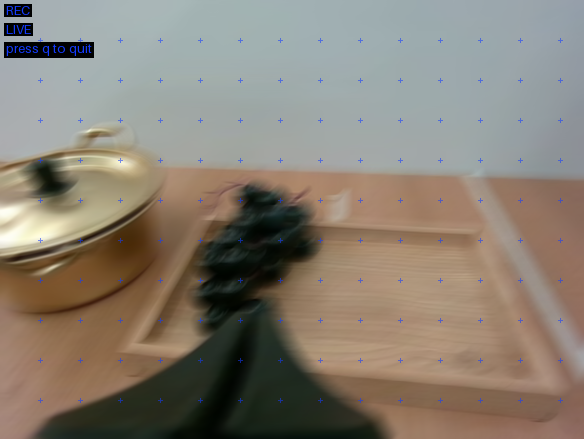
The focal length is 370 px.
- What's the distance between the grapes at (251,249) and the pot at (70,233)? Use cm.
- 12.5cm.
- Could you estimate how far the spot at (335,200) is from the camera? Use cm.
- 42.0cm.
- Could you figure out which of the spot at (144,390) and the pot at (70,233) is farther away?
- The pot at (70,233).
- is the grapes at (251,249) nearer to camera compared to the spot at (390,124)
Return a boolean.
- True
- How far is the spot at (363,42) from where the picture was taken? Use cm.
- 39.0cm.
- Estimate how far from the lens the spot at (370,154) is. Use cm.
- 46.3cm.
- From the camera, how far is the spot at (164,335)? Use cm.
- 25.9cm.
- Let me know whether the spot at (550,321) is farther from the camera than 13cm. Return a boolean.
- True
